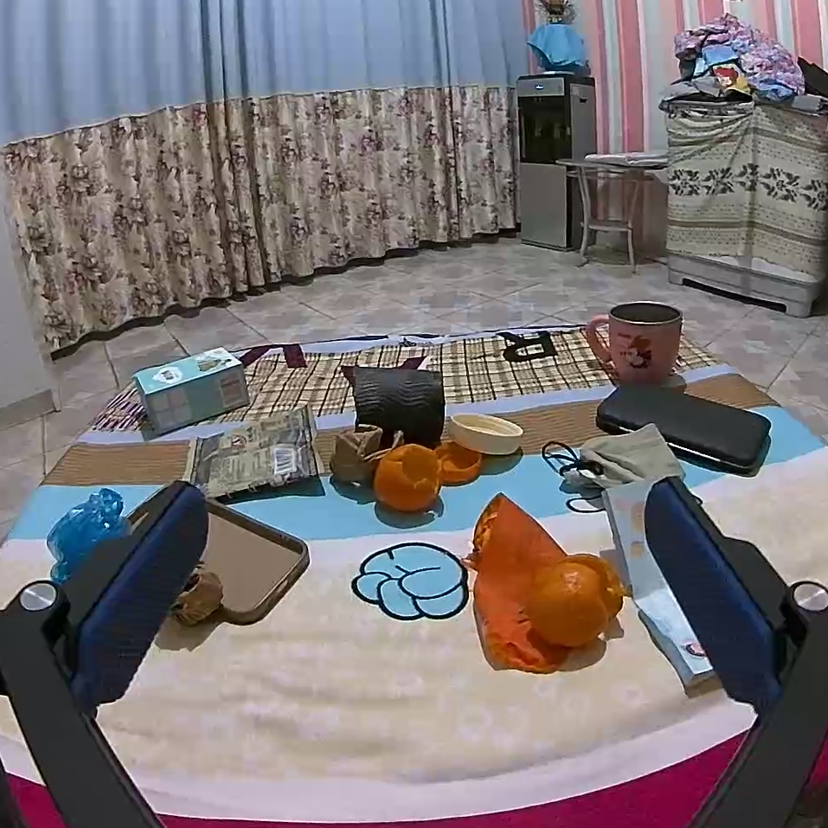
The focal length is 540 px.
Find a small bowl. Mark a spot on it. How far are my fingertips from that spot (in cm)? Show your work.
Where the fingertips would meet: at (421, 475), depth ≈ 13.1 cm
Small bowl: at (497, 439), depth ≈ 41.1 cm
Forward = object depth − fingertip depth = 41.1 − 13.1 = 28.0 cm
Right of the fingertips ≈ 5.9 cm
Down from the fingertips ≈ 4.6 cm
Straight-line distance = √(forward² + right² + down²) = √(28.0² + 5.9² + 4.6²) = 29.0 cm
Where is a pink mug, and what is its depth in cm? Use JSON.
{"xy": [646, 330], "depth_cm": 48.9}
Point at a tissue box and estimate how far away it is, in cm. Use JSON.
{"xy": [195, 388], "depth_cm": 50.0}
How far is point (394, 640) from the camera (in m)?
0.264
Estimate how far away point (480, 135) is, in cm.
304.1
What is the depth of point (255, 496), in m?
0.394
